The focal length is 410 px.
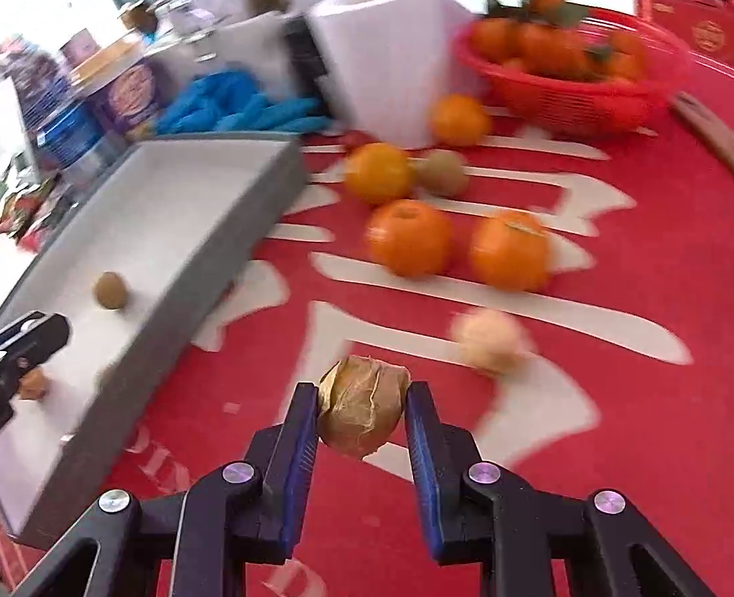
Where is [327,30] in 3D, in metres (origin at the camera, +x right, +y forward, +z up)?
(-0.023, 0.207, 0.158)

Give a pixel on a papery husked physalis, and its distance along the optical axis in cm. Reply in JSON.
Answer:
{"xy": [361, 405], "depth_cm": 10.5}

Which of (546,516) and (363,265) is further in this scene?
(363,265)

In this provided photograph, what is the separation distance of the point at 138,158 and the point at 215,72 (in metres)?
0.114

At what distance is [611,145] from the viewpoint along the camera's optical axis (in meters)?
0.213

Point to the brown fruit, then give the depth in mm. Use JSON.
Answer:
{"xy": [111, 291], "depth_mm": 228}

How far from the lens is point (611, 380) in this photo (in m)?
0.140

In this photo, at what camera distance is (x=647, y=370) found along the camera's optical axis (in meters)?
0.136

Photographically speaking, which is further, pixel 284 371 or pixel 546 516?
pixel 284 371

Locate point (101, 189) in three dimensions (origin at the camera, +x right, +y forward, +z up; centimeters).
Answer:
(-24.4, 31.5, 9.9)

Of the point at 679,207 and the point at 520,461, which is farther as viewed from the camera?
the point at 679,207

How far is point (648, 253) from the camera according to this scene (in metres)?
0.165

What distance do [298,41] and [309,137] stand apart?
7.7 cm

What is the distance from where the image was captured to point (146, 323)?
18.0cm

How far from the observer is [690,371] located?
0.423ft

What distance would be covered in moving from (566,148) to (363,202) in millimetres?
130

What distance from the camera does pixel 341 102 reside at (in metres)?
0.259

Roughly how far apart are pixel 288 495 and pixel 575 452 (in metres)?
0.109

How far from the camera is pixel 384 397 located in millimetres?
108
